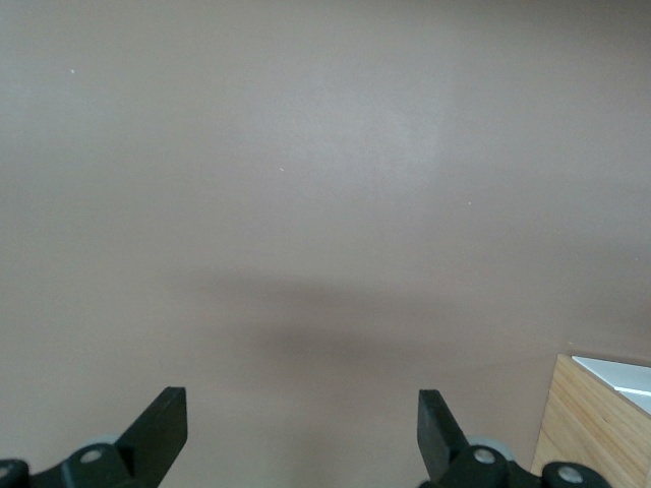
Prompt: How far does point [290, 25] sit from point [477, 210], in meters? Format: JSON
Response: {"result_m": 0.37}

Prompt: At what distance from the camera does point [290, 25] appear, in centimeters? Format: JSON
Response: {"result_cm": 55}

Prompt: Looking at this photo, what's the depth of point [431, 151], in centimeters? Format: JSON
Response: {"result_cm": 56}

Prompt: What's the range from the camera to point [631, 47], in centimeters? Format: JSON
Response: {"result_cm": 53}

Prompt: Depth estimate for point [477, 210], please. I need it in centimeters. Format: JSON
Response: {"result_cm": 57}

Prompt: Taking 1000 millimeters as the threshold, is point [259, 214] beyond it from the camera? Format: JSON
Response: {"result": false}

